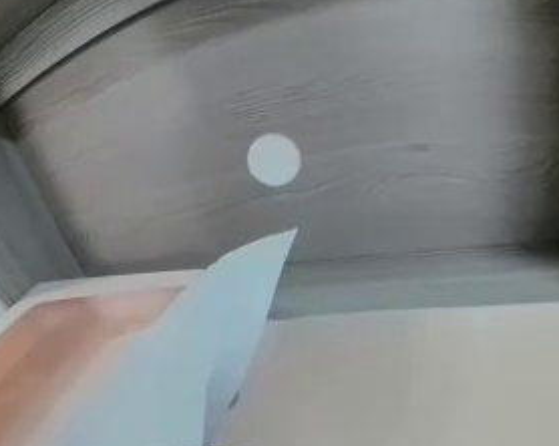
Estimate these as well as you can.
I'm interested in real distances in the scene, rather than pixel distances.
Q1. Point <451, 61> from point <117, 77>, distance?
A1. Around 293 millimetres.

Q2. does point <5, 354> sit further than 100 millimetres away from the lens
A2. yes

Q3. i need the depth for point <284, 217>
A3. Around 319 millimetres.

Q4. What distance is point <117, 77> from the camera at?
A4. 271 millimetres from the camera.

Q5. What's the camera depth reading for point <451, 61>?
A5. It's 243 millimetres away.

